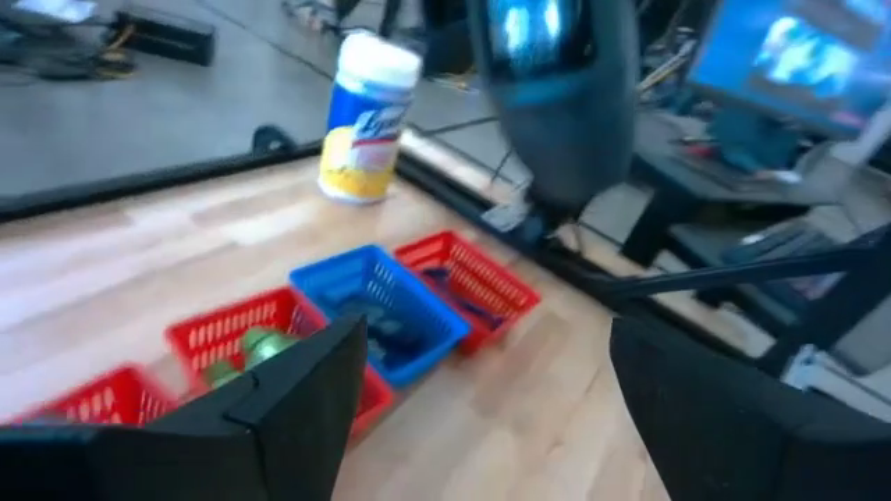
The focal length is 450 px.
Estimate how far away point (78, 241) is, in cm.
47.6
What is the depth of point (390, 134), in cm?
62.6
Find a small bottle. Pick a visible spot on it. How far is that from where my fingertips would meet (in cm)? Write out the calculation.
Where the fingertips would meet: at (491, 333), depth ≈ 11.0 cm
Small bottle: at (379, 67), depth ≈ 56.5 cm
Ahead = object depth − fingertip depth = 56.5 − 11.0 = 45.5 cm
Right of the fingertips ≈ -9.8 cm
Down from the fingertips ≈ -25.5 cm
Distance = √(ahead² + right² + down²) = √(45.5² + (-9.8)² + (-25.5)²) = 53.1 cm
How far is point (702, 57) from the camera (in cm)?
70.2
